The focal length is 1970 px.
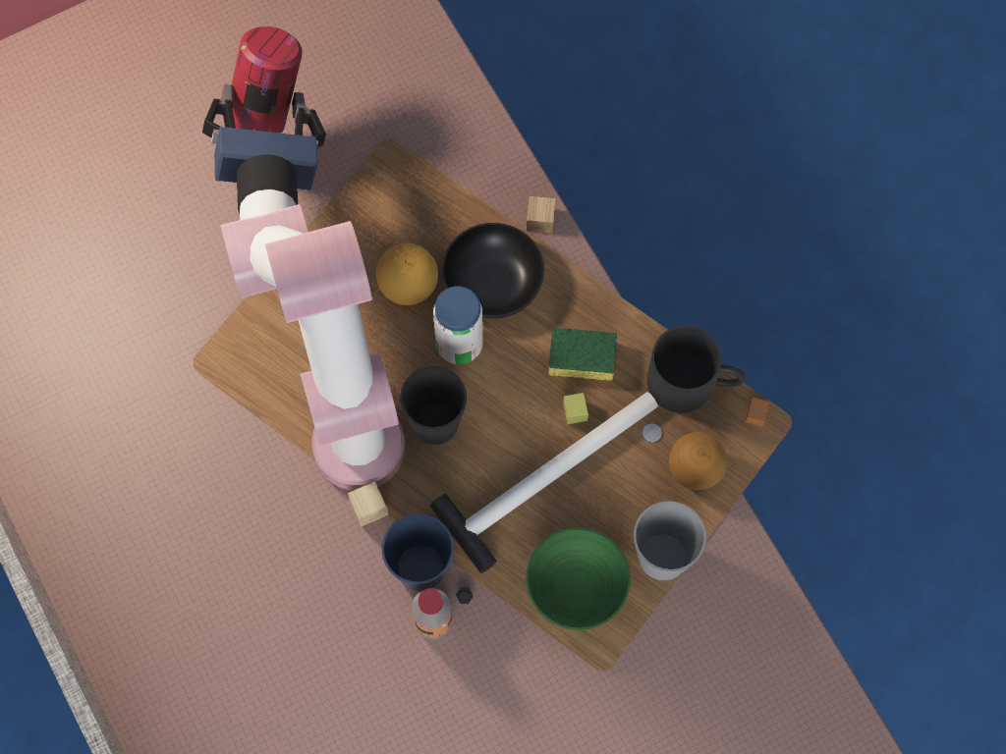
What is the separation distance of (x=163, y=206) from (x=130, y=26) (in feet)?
0.948

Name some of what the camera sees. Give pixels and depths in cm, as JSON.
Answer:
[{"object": "block", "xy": [757, 411], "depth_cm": 258.9}, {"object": "bowl", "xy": [495, 267], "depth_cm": 267.4}]

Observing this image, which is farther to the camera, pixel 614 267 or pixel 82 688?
pixel 614 267

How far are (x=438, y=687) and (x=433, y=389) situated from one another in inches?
15.20

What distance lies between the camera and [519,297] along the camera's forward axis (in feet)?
8.707

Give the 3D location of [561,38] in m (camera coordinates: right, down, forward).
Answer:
(0.110, -0.637, 3.705)

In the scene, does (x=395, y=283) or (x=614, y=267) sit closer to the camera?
(x=395, y=283)

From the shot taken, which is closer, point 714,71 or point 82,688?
point 82,688

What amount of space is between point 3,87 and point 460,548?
3.049 ft

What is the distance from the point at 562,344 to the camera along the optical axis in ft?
8.545

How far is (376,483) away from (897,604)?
1.174m

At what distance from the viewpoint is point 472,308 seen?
8.245 feet

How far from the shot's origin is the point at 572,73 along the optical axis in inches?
144.90

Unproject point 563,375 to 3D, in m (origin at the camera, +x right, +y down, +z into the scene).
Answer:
(0.080, -0.002, 2.621)

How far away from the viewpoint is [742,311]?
352.1 cm

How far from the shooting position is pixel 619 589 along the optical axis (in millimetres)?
2504

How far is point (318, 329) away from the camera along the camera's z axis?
7.338 feet

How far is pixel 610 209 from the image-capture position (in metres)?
3.587
